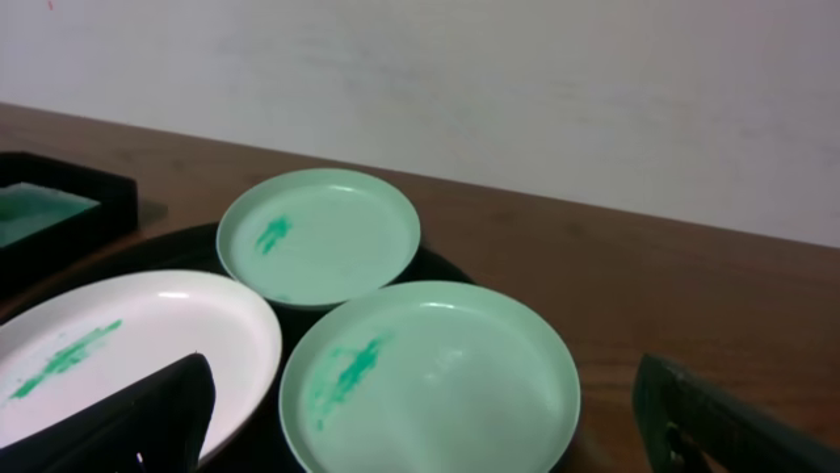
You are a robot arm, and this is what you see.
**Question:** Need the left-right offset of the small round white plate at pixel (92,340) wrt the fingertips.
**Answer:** left 22.6cm

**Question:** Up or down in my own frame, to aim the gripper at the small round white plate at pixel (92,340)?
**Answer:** down

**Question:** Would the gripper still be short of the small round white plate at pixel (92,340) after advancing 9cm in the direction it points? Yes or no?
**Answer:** yes

